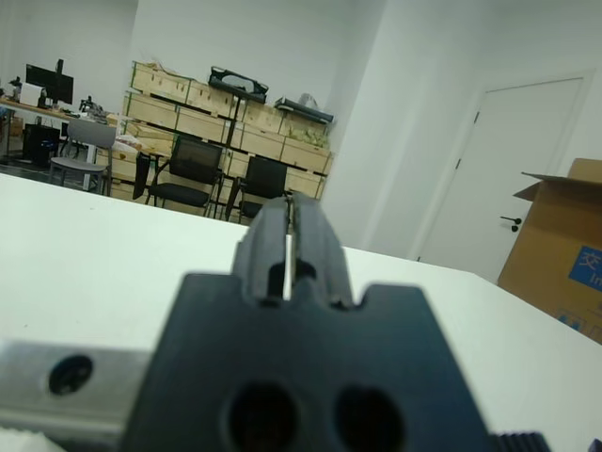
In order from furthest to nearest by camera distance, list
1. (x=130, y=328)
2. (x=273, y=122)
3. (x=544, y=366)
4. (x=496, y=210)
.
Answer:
(x=273, y=122), (x=496, y=210), (x=544, y=366), (x=130, y=328)

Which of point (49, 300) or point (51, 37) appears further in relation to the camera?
point (51, 37)

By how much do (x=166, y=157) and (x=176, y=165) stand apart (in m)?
0.16

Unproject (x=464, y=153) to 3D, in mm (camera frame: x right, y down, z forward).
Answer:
(1688, -697, 2601)

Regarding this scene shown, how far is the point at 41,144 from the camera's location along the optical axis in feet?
9.61

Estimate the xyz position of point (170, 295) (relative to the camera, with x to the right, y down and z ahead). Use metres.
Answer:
(-0.131, 0.078, 0.319)

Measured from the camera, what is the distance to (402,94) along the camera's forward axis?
262.1 cm

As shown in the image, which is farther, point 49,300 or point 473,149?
point 473,149

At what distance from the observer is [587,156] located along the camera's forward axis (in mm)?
1657

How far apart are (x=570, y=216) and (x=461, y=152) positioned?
50.26 inches

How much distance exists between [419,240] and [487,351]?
2.69 m

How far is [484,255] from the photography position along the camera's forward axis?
2162 mm

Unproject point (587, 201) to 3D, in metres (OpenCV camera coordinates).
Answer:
(1.681, -0.146, 1.486)

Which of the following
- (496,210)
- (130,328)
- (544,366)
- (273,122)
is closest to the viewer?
(130,328)

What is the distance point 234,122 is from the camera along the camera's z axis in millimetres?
2681

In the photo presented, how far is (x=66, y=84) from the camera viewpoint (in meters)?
2.95

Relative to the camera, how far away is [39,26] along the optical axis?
9.651ft

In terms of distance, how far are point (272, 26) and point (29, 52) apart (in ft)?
8.93

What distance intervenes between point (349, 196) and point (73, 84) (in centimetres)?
324.7

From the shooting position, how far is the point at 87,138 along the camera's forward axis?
2.18 m

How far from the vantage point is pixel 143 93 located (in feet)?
8.30

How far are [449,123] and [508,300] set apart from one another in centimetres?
256.4

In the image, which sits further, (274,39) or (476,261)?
(274,39)
